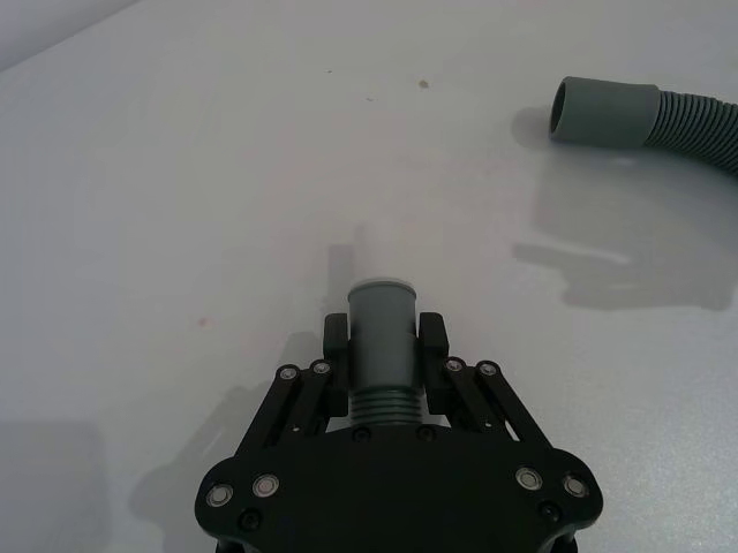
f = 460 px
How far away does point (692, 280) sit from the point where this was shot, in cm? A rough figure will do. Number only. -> 19
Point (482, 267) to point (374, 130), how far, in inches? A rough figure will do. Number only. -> 3
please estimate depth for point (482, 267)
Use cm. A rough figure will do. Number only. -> 18
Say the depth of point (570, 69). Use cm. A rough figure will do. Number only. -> 25
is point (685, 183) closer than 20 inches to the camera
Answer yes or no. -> Yes.
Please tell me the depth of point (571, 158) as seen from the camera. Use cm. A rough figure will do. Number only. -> 21
